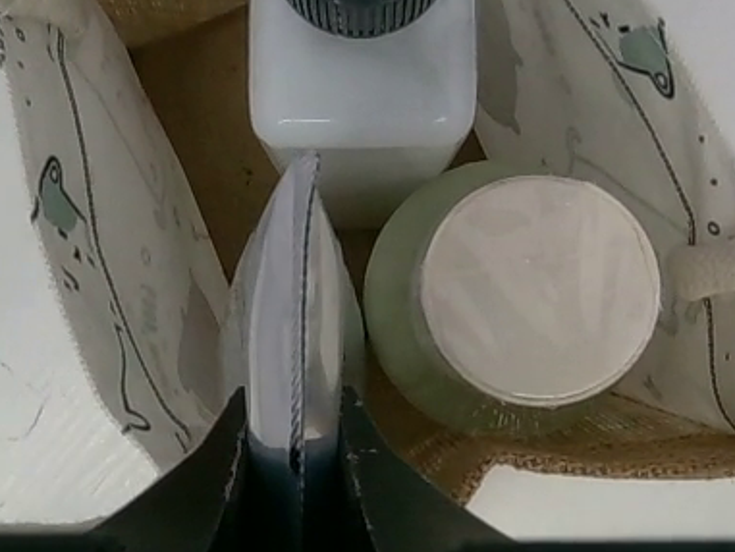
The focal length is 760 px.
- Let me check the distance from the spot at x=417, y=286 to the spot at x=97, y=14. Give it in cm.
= 12.1
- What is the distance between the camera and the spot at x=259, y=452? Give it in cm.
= 10.6
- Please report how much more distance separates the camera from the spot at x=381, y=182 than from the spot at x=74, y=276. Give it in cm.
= 2.9
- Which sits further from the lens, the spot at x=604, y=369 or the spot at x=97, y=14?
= spot at x=97, y=14
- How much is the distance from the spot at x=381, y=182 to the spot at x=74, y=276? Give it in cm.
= 7.7
